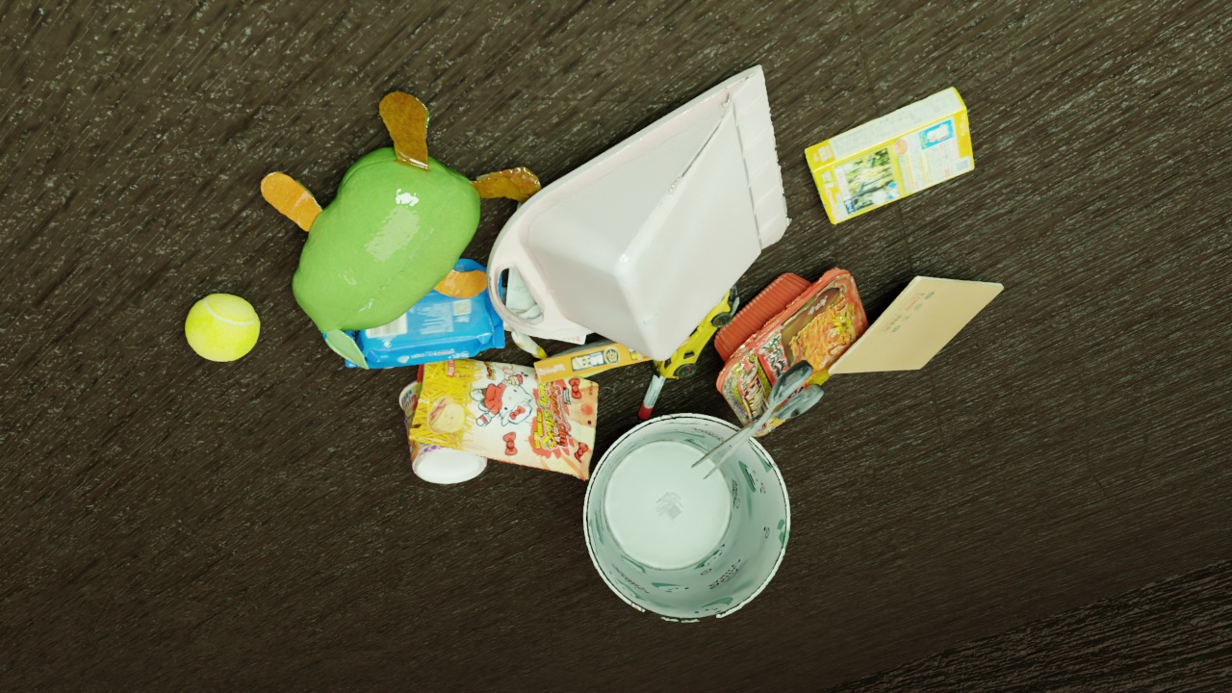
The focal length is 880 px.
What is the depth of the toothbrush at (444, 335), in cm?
90.1
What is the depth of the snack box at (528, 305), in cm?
85.5
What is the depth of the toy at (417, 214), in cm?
74.9
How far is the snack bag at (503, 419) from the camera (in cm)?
98.2
